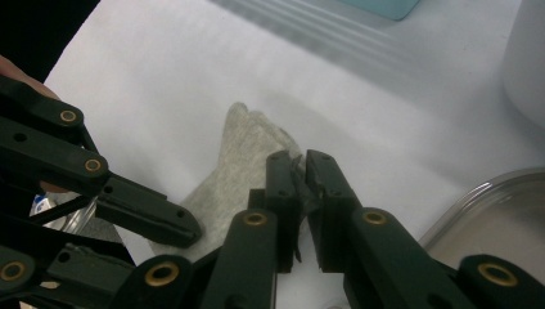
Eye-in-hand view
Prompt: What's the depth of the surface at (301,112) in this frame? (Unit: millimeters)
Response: 151 millimeters

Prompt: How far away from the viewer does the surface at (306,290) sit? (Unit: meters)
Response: 0.124 meters

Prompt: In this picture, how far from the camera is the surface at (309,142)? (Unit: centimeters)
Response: 14.4 centimeters

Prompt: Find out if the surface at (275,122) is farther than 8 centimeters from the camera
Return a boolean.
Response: true

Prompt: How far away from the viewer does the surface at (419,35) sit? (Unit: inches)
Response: 5.2 inches

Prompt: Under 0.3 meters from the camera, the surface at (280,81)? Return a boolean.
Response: true

